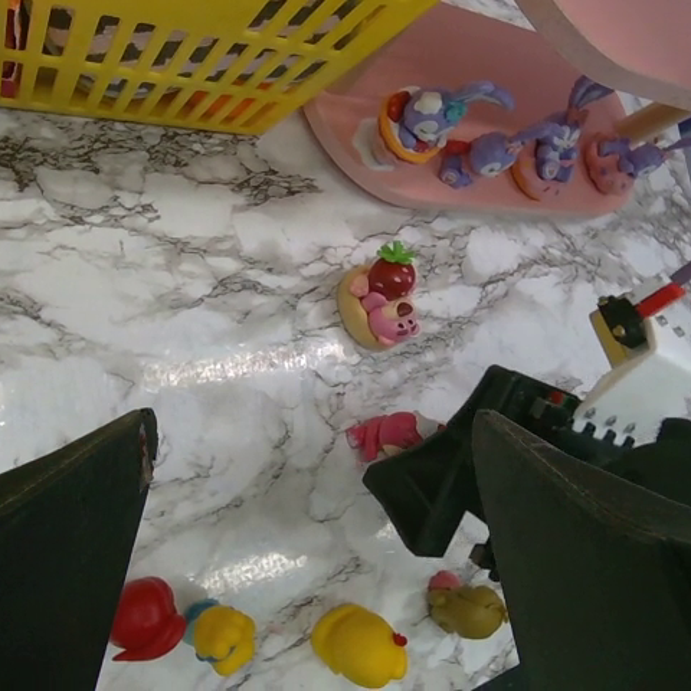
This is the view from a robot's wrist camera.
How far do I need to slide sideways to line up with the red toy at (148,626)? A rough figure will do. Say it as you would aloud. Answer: left eight centimetres
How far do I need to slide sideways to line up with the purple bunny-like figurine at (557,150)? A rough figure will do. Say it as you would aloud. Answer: right nineteen centimetres
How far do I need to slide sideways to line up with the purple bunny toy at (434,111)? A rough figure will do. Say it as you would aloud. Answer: right seven centimetres
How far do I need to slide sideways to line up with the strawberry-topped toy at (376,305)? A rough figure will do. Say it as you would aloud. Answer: right three centimetres
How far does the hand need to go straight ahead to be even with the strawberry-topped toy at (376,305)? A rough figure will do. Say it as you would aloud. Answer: nineteen centimetres
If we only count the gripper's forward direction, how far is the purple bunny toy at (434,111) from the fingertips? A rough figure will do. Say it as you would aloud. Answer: twenty-five centimetres
